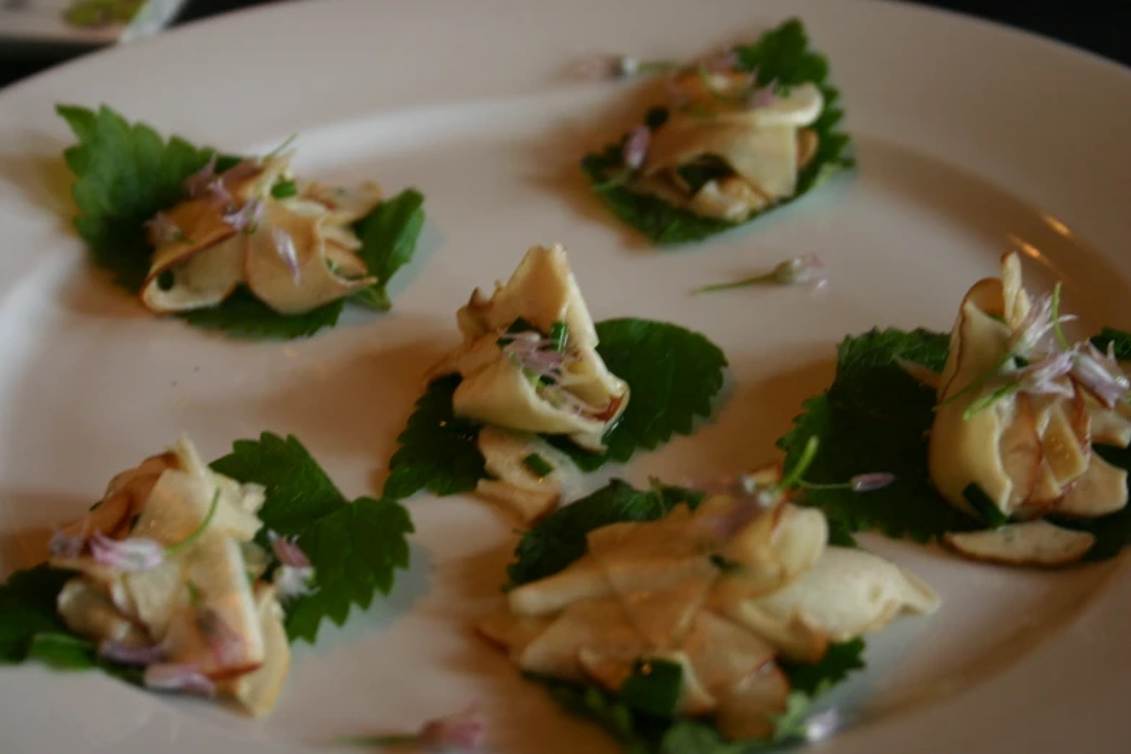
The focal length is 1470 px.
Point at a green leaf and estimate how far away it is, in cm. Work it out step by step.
Position in the image: (158, 184)
Edge pixels: (65, 161), (386, 296)
Span in the image = √((386 − 65)² + (296 − 161)²) = 348 px
Real span ≈ 5.8 cm
Distance from the camera = focal length × real span / span in the image = 1470 × 5.8 / 348 = 24.5 cm
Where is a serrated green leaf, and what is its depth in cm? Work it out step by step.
Position in the image: (646, 421)
Edge pixels: (389, 467), (724, 360)
Span in the image = √((724 − 389)² + (467 − 360)²) = 352 px
Real span ≈ 5.1 cm
Distance from the camera = focal length × real span / span in the image = 1470 × 5.1 / 352 = 21.3 cm
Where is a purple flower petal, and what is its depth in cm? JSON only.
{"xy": [126, 552], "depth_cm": 18.0}
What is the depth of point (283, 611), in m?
0.190
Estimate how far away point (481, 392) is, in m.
0.205
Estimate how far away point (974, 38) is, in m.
0.263
